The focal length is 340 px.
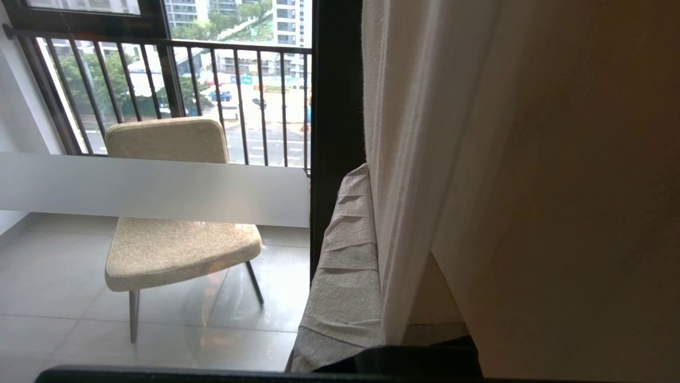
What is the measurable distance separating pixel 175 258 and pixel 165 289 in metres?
0.46

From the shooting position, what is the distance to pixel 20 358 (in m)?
1.35

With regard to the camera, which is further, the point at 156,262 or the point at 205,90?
the point at 205,90

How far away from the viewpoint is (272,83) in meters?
1.74

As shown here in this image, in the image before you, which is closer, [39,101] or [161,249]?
[161,249]

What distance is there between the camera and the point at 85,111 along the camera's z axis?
6.290 ft

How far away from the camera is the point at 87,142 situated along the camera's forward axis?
201.7 centimetres

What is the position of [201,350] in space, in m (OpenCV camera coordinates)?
(-0.600, 0.636, 1.420)

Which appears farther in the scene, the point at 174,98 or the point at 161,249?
the point at 174,98

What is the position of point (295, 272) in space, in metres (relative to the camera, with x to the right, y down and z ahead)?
(-0.257, 0.386, 1.759)

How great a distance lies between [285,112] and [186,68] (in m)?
0.55

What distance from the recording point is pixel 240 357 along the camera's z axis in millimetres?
1407

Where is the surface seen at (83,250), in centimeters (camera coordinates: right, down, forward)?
(-139.4, 27.8, 179.4)

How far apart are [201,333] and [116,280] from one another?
1.440ft

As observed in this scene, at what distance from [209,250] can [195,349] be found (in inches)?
17.72

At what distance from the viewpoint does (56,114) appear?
75.05 inches

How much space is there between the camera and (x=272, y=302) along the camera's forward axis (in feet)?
5.30

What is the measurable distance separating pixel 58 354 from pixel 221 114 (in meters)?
1.28

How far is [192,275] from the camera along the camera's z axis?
1300 millimetres

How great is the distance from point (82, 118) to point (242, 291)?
4.582 feet

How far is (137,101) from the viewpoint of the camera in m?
1.87
